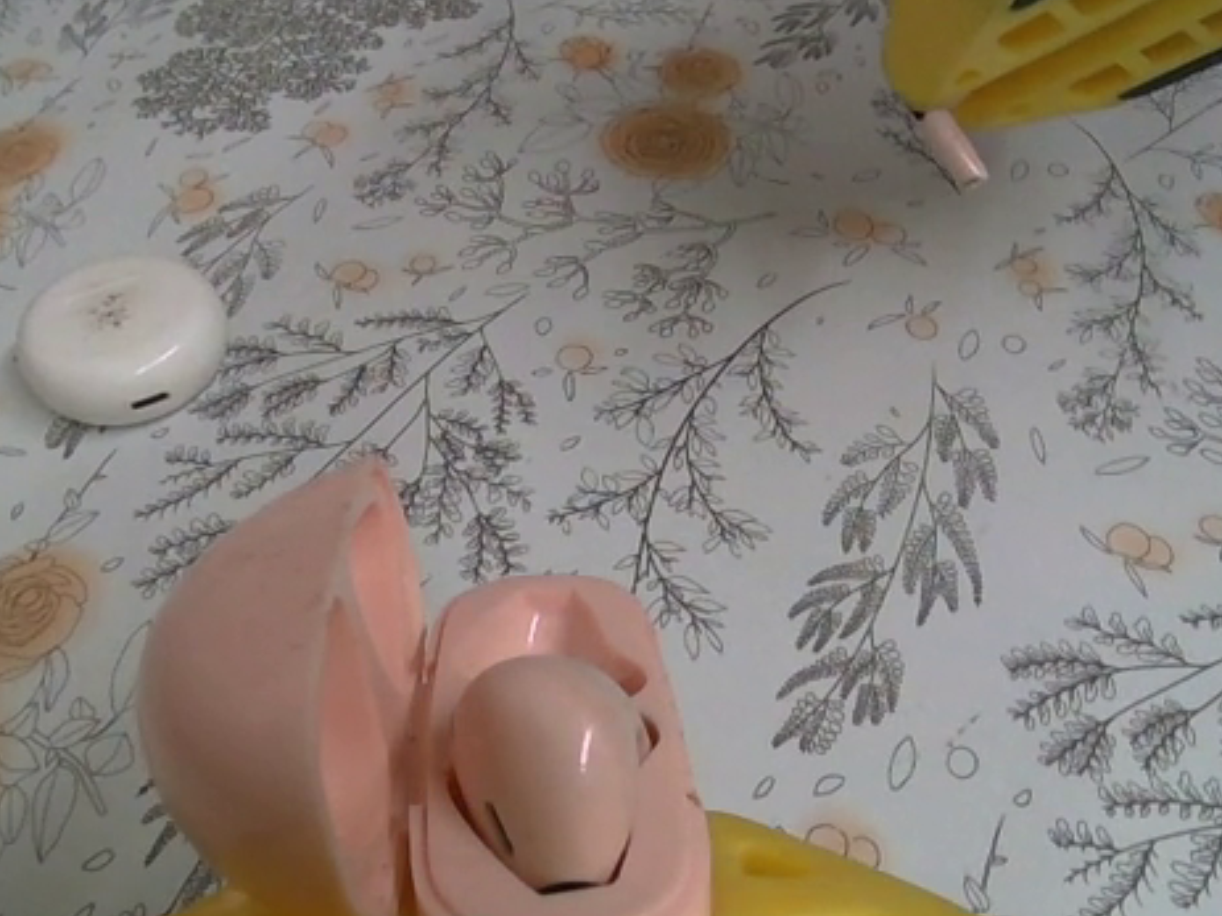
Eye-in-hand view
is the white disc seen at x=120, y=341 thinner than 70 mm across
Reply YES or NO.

YES

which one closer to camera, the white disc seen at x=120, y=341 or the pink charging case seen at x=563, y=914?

the pink charging case

